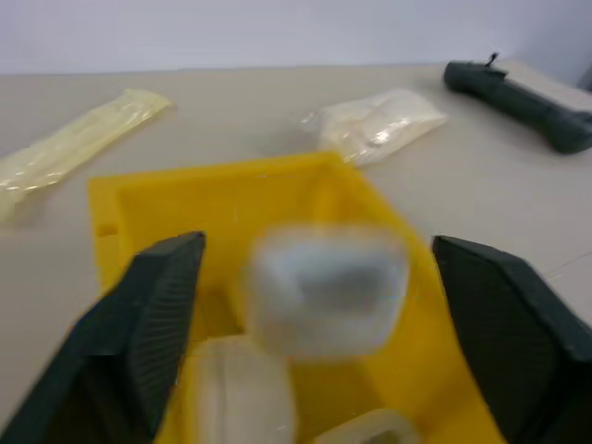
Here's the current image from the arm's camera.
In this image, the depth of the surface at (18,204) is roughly 10.2 inches.
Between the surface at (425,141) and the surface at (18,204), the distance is 15.4 inches.
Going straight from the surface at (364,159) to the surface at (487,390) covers 11.6 inches.
